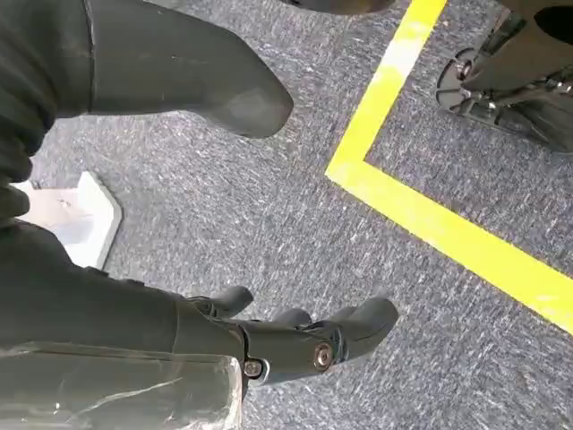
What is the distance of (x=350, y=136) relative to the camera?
0.703 metres

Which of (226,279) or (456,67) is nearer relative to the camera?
(456,67)

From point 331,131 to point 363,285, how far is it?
29.0 centimetres

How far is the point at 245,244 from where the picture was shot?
2.763ft

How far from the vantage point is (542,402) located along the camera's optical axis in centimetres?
48.9

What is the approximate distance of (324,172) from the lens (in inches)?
28.81

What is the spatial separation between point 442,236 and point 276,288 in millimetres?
344

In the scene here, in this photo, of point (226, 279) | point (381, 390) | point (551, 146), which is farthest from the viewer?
point (226, 279)

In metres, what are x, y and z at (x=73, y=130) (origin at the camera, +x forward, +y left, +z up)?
(1.424, 0.775, 0.309)

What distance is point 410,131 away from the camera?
0.631 metres

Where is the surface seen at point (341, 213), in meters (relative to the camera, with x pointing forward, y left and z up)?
(0.700, -0.100, 0.002)

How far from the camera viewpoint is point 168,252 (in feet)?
3.301

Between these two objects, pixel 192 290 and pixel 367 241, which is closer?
pixel 367 241

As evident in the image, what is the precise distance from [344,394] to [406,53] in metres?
0.594

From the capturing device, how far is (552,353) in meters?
0.485

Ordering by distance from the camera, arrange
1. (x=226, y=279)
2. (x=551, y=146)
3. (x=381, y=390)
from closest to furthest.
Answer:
(x=551, y=146) < (x=381, y=390) < (x=226, y=279)

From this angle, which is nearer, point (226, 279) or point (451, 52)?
point (451, 52)

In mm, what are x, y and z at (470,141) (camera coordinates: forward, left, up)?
(570, -274, 110)

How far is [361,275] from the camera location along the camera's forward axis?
66.6 centimetres

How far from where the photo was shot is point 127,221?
113.9cm

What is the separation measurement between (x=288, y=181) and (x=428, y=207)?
11.36 inches

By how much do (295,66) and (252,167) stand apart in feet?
0.750

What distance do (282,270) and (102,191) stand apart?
0.726m
